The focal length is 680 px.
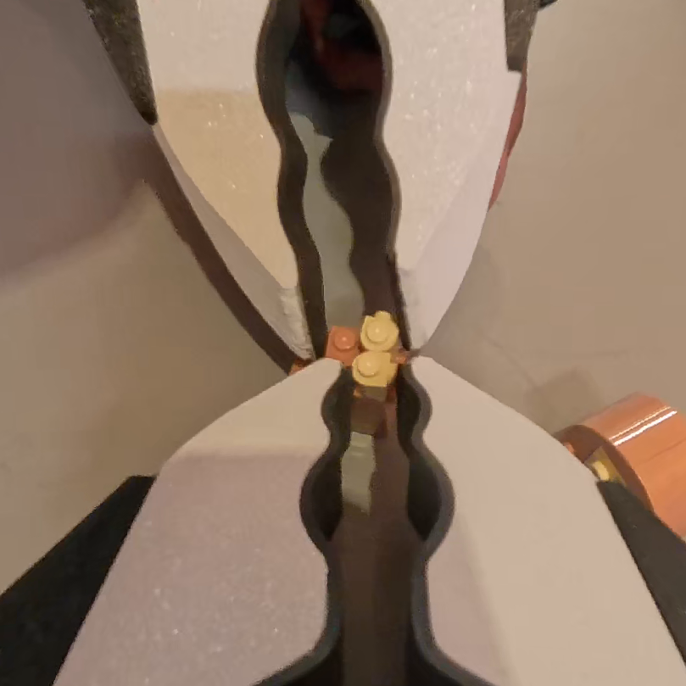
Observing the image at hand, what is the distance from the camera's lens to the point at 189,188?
14.3 centimetres

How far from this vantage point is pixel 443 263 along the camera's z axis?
0.453 ft

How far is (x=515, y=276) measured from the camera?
0.617 ft

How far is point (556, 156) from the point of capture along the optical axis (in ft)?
0.680

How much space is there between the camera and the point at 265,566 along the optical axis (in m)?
0.079

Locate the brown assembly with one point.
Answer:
(340, 342)

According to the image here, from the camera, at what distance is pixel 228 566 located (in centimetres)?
7.9

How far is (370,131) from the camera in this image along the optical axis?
0.213 m

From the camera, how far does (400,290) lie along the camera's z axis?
138mm
